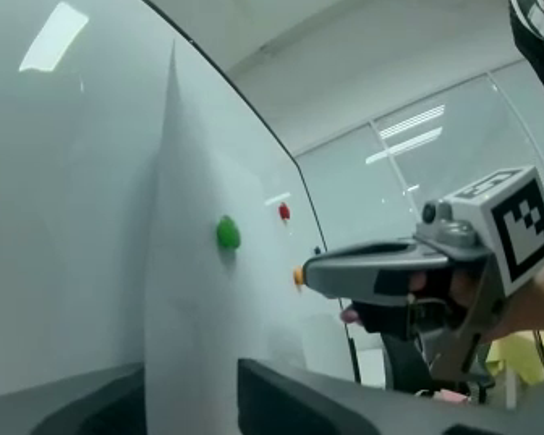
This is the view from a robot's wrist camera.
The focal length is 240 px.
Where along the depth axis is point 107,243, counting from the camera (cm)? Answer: 10.0cm, roughly.
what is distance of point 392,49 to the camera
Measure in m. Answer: Around 2.109m.
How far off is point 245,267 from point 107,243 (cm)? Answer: About 13.8cm.
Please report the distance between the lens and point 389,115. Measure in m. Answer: About 2.044m.
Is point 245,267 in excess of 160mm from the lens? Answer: yep
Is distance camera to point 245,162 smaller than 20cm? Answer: nope
